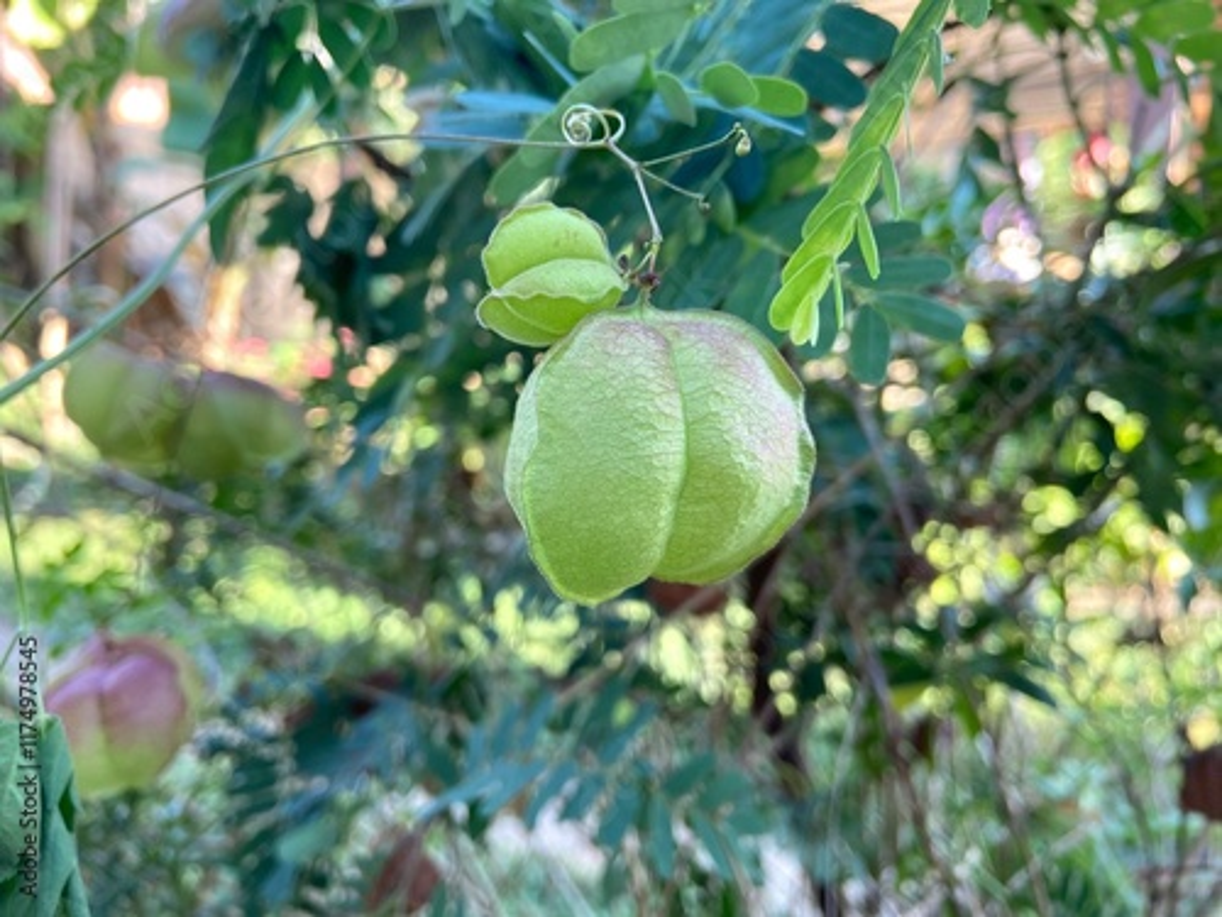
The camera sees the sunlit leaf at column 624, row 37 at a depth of 25.1 centimetres.
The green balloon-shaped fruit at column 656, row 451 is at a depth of 20.6 centimetres.
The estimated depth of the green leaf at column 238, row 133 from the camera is 31.0 centimetres.
